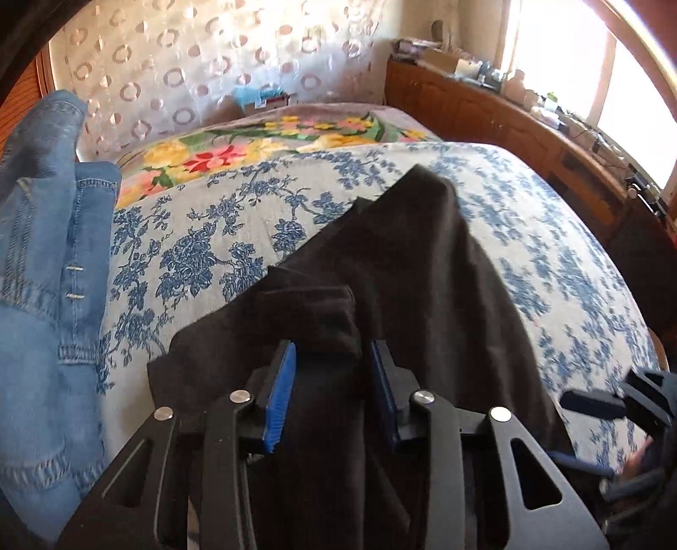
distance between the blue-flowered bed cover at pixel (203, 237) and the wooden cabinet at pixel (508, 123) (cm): 148.0
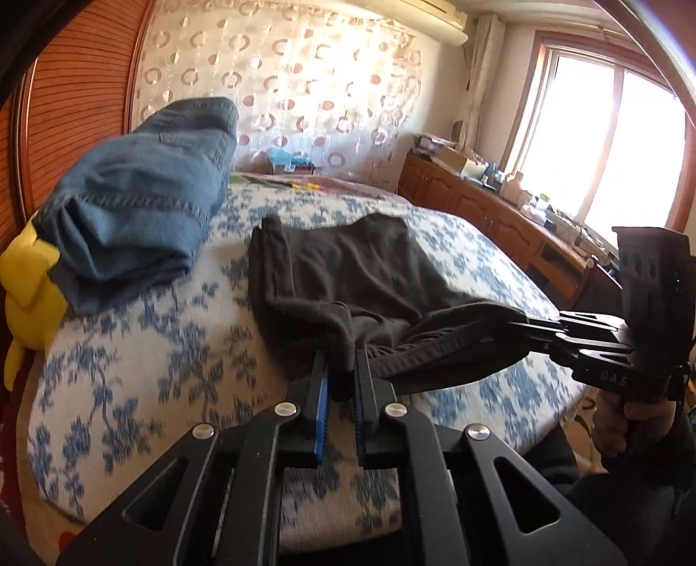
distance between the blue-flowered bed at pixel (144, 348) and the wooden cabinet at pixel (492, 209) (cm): 174.2
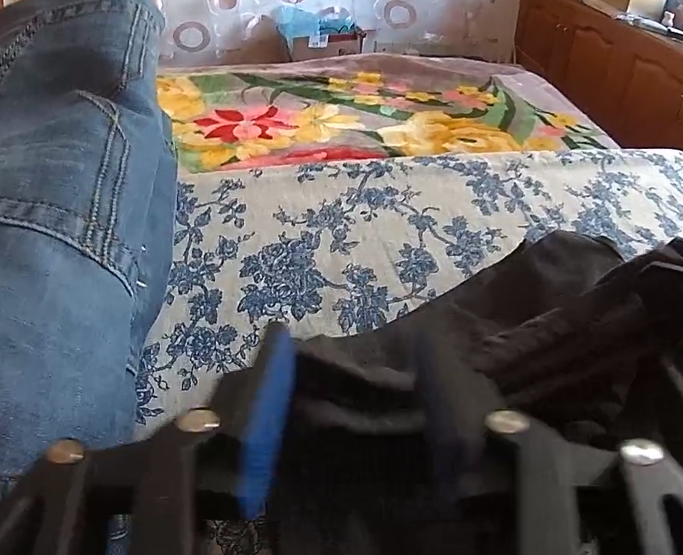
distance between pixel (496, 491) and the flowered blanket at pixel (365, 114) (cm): 102.5
